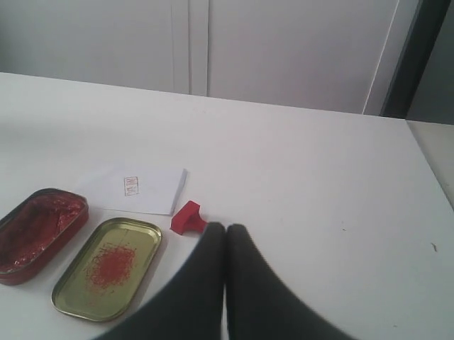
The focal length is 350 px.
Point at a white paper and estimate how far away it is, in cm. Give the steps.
Position in the image: (142, 189)
Endpoints: (76, 186), (180, 191)
Size in the image = √((180 − 76)² + (191 − 186)²) = 104 px
Actual size ≈ 15.2 cm
Distance = focal length × actual size / size in the image = 350 × 15.2 / 104 = 51.2 cm
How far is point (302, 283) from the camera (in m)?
0.400
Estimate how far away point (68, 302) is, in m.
0.368
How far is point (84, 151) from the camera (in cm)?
58.6
